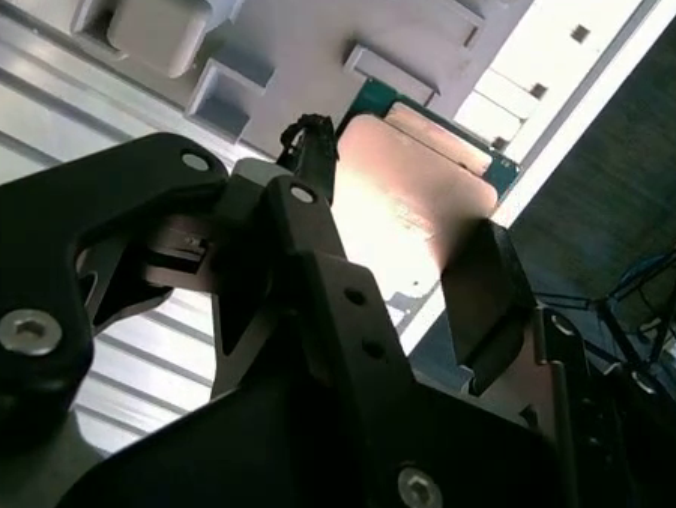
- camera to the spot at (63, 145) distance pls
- 38.5 cm.
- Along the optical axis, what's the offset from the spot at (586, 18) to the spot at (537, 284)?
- 104.0 cm.
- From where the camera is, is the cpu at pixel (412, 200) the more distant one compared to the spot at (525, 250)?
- No.
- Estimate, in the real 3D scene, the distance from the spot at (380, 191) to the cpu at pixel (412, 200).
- 0.9 cm.
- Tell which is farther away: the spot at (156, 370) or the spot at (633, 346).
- The spot at (633, 346).
